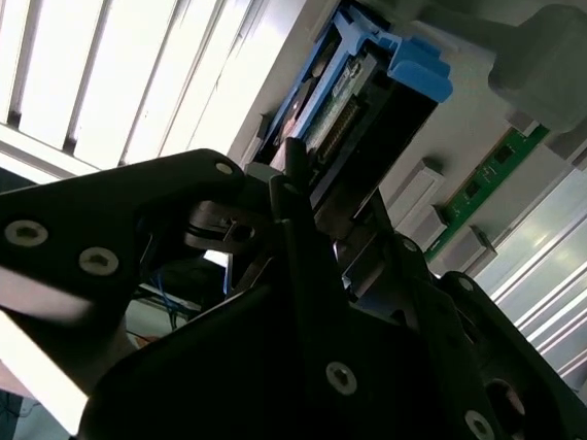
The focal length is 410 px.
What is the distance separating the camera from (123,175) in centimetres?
9.1

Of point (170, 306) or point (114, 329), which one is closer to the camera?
point (114, 329)

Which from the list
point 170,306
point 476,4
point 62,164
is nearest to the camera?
point 476,4

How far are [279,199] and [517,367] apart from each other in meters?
0.073

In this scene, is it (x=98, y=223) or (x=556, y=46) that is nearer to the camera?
(x=98, y=223)

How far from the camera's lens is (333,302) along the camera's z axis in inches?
3.21

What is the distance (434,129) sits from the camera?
266 mm

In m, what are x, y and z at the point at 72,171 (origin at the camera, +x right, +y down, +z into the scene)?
(-0.166, -0.037, 0.305)

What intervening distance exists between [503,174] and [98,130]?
276 millimetres

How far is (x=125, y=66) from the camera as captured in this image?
26.2 cm

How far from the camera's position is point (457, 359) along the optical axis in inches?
3.24

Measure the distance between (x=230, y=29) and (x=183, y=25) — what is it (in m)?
0.029

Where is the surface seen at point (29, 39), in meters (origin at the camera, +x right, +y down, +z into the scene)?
(-0.169, -0.115, 0.255)

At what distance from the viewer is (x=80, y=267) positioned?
6.7cm

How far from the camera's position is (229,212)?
10.9 centimetres

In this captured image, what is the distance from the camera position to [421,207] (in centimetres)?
28.8

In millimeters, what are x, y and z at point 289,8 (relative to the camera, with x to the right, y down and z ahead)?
(-2, -127, 239)

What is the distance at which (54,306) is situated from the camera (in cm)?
6.5

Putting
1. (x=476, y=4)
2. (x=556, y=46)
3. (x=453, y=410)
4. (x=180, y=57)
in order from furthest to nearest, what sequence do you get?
(x=180, y=57) → (x=476, y=4) → (x=556, y=46) → (x=453, y=410)

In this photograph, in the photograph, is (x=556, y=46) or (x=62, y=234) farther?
(x=556, y=46)

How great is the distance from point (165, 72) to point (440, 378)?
252 millimetres

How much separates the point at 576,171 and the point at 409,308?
0.261 metres
